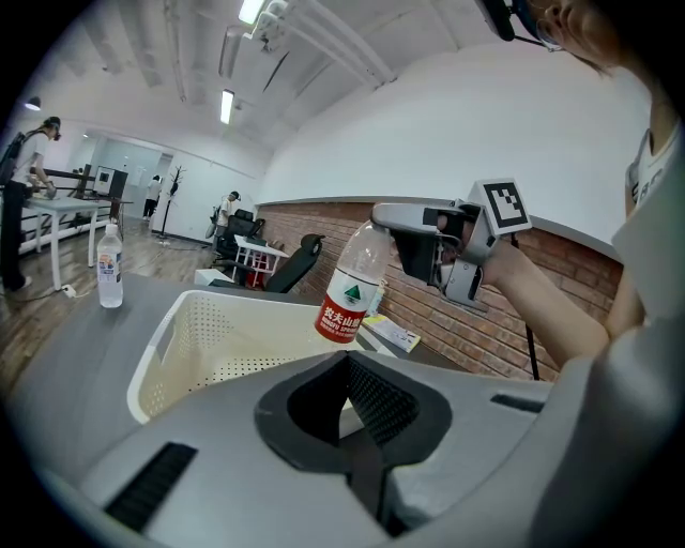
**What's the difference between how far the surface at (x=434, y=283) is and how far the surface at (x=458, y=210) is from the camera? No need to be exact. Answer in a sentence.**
From the viewpoint, the surface at (x=434, y=283) is farther than the surface at (x=458, y=210) by approximately 58 millimetres.

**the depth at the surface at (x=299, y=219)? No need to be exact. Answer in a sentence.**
The distance between the lens and the surface at (x=299, y=219) is 1965 millimetres.

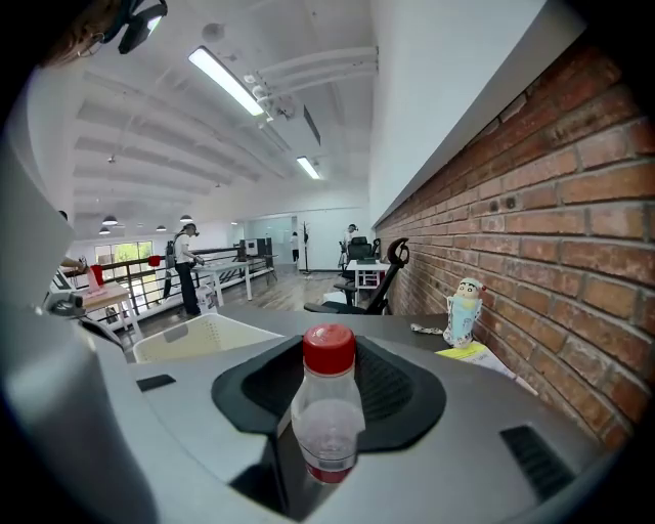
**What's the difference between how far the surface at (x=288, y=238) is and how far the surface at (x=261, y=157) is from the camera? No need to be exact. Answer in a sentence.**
From the viewpoint, the surface at (x=288, y=238) is farther than the surface at (x=261, y=157) by approximately 1964 millimetres.

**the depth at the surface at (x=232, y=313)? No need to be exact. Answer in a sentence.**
The distance between the lens and the surface at (x=232, y=313) is 683 millimetres.

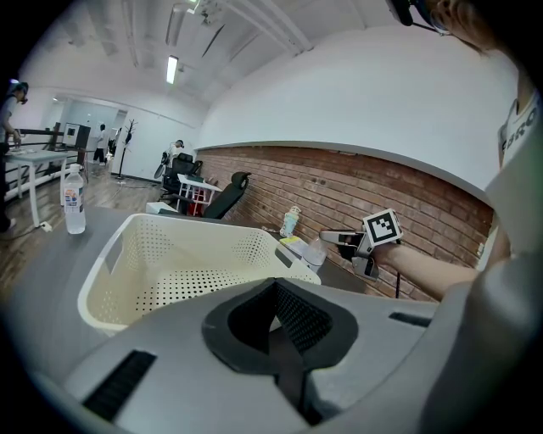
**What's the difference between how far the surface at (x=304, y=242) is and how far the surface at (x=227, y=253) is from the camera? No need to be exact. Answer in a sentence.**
From the viewpoint, the surface at (x=304, y=242) is farther than the surface at (x=227, y=253) by approximately 487 millimetres.

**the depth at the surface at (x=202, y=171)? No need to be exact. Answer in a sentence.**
The distance between the lens and the surface at (x=202, y=171) is 2902 millimetres.

